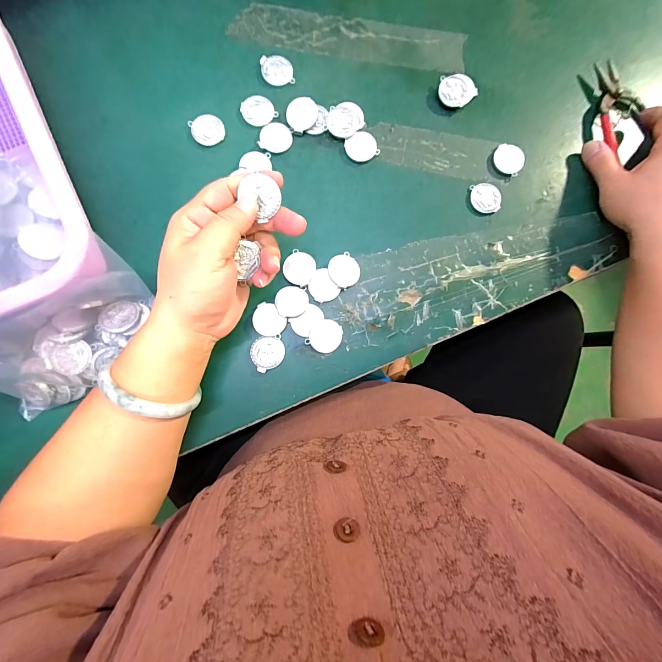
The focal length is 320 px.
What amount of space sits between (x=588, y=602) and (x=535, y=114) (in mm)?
393

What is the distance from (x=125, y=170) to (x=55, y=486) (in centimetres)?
26.1

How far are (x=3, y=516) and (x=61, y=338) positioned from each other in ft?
0.394

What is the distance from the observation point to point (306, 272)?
28.5 centimetres

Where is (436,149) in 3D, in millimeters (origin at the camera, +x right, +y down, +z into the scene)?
(104, -178, 310)

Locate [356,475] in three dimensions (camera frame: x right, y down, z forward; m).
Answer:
(0.016, 0.091, 0.198)

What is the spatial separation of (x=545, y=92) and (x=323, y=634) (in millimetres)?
471

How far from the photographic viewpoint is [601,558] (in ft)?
0.486

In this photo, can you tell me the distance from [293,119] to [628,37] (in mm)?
371

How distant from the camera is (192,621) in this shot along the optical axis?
14.1cm

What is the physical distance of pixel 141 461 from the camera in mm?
215

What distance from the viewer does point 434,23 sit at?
0.326 m

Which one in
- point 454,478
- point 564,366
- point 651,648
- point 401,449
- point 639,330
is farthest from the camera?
point 564,366

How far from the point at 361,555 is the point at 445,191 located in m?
0.306

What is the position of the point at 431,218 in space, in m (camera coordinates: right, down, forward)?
(0.097, -0.109, 0.306)

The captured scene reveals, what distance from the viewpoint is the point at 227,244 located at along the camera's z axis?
199 mm

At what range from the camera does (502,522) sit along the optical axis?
16.6 centimetres

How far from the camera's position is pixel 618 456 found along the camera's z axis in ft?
0.770

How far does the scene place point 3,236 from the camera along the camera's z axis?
0.239 meters

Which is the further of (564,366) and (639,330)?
(564,366)

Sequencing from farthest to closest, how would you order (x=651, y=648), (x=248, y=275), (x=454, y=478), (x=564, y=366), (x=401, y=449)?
(x=564, y=366) → (x=248, y=275) → (x=401, y=449) → (x=454, y=478) → (x=651, y=648)

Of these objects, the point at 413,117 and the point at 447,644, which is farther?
the point at 413,117
